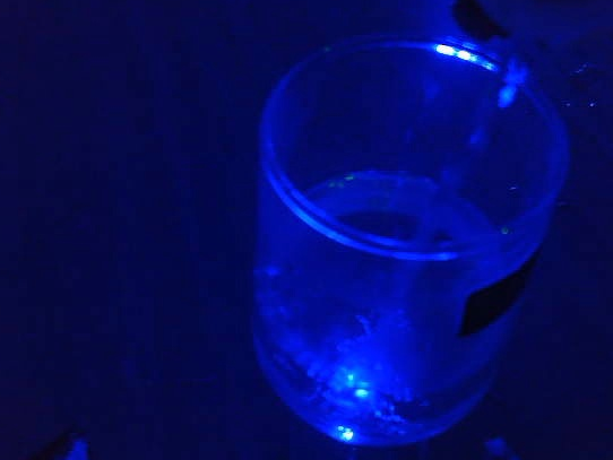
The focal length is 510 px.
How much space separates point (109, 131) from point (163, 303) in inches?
6.79

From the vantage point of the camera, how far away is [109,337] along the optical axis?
1.058 ft

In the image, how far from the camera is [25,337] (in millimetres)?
326

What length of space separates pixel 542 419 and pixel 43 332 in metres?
0.300

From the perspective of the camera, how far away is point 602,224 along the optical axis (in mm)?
346

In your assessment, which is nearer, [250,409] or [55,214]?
[250,409]

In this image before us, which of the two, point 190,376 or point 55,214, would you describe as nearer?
point 190,376

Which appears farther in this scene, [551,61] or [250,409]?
[551,61]

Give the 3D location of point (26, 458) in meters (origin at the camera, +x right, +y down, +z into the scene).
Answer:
(-0.152, 0.124, 0.285)

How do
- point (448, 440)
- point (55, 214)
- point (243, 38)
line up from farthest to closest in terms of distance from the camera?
point (243, 38) → point (55, 214) → point (448, 440)

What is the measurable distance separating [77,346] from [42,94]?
0.250m

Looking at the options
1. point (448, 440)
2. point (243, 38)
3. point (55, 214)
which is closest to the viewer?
point (448, 440)

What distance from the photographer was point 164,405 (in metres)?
0.295

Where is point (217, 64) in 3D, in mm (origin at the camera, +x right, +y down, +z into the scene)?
(-79, -148, 471)

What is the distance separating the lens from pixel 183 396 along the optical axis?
0.976ft

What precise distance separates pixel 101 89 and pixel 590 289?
0.416 metres

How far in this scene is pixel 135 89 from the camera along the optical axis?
1.500 ft

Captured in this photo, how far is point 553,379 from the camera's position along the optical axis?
28.7cm

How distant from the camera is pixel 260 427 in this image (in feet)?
0.931

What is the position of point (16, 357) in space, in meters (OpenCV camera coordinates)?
(-0.174, 0.077, 0.319)

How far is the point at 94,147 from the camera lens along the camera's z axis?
420 millimetres

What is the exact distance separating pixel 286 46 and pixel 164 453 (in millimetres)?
358

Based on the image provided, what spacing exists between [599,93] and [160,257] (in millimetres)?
375
